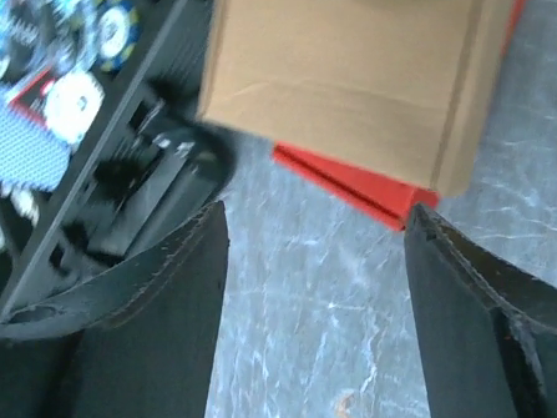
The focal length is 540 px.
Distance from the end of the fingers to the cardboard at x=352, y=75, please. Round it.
Approximately 8cm.
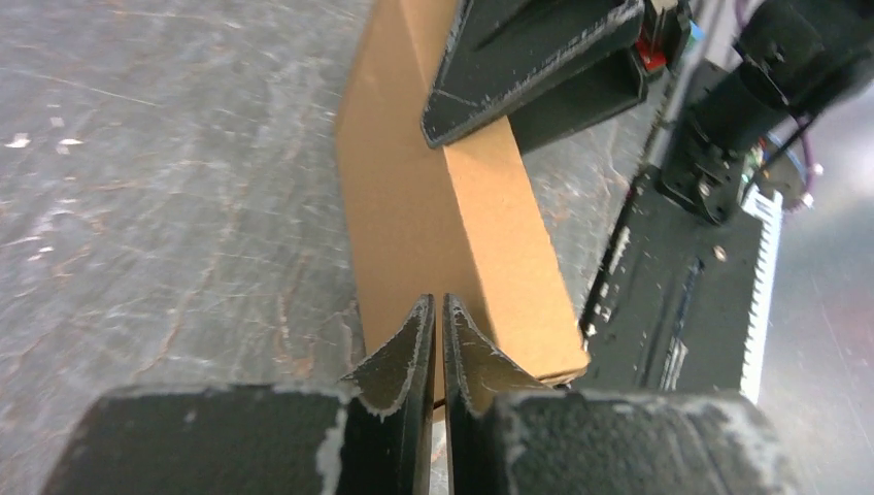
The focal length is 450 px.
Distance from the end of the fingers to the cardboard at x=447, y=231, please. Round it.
Approximately 3cm.
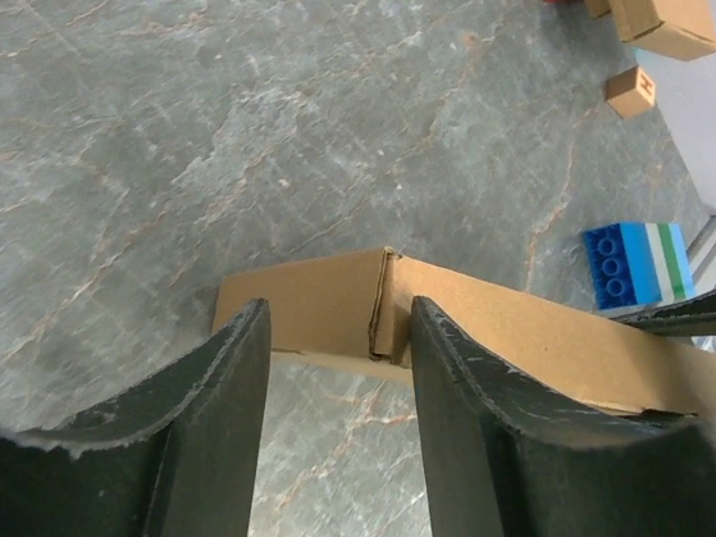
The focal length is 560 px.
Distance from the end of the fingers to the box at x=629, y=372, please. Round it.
Approximately 12cm.
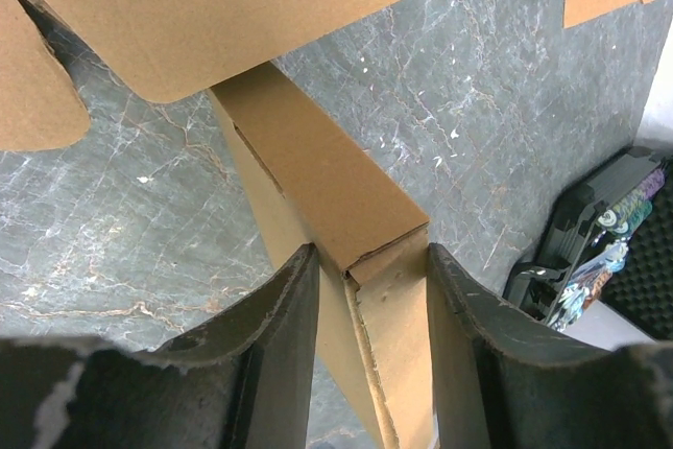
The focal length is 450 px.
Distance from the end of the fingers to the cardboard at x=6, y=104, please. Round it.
Approximately 12cm.
